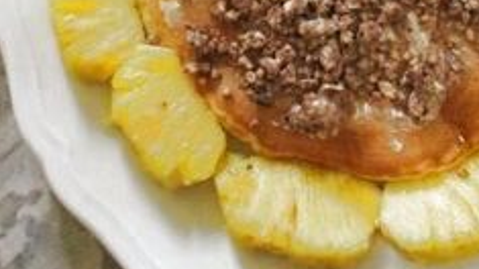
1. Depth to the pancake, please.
0.725 metres.
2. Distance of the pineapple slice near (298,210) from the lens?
0.709 metres.
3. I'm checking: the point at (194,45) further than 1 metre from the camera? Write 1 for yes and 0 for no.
0
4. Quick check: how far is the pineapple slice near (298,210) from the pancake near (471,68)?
0.073 metres.
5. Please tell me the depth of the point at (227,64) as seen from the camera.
0.734 metres.
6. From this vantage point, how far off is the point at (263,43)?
0.732 metres.
